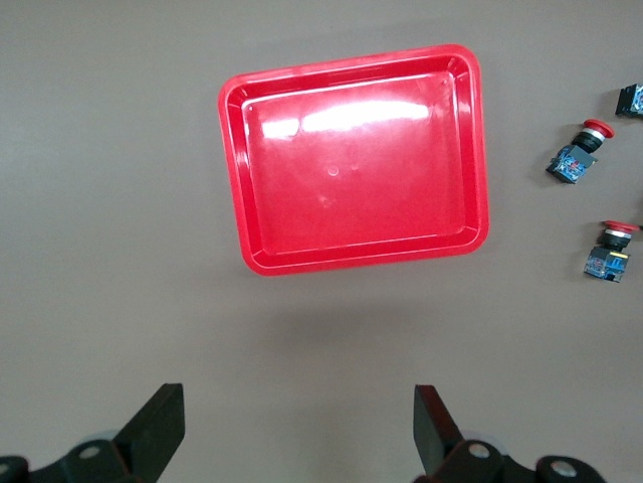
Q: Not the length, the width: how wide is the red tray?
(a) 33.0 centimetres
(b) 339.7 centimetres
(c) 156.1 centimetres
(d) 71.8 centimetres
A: a
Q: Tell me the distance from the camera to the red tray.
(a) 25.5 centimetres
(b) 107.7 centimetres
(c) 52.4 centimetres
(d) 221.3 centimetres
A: c
